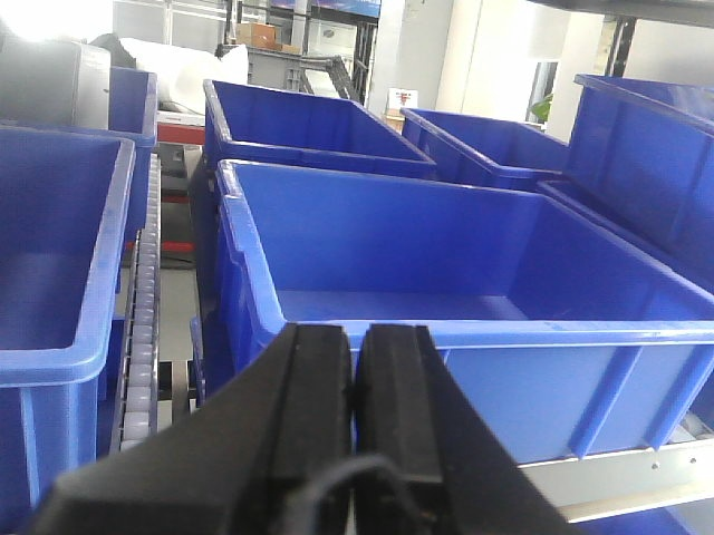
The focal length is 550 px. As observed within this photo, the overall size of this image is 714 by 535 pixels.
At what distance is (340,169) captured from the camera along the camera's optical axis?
0.77 metres

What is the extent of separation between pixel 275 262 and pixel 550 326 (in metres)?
0.36

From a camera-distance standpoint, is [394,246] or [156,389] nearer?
[156,389]

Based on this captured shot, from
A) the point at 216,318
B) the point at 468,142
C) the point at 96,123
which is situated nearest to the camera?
the point at 216,318

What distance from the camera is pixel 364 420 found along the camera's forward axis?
90 mm

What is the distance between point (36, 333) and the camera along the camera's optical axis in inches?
22.43

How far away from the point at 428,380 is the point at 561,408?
463mm

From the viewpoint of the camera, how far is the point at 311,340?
4.23 inches

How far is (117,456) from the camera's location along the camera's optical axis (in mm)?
65

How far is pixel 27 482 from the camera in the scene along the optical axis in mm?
329

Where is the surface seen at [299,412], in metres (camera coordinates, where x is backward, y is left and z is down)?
(-0.084, 0.007, 0.026)

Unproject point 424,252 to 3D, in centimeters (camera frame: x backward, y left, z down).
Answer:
(-76.9, -11.1, 1.3)

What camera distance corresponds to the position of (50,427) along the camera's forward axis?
0.32 m

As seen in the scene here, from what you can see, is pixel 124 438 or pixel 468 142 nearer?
pixel 124 438

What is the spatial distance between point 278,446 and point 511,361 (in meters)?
0.40

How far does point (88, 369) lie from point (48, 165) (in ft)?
1.45

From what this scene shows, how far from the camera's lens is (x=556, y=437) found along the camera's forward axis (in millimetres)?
519

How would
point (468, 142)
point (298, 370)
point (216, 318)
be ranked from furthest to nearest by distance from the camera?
point (468, 142) > point (216, 318) > point (298, 370)

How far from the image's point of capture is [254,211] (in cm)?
67.1

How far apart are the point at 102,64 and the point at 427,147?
610 millimetres

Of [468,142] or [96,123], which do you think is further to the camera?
[468,142]

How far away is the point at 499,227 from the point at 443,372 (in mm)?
723

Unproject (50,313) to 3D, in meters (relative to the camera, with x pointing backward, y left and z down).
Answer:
(-0.596, 0.314, 0.076)
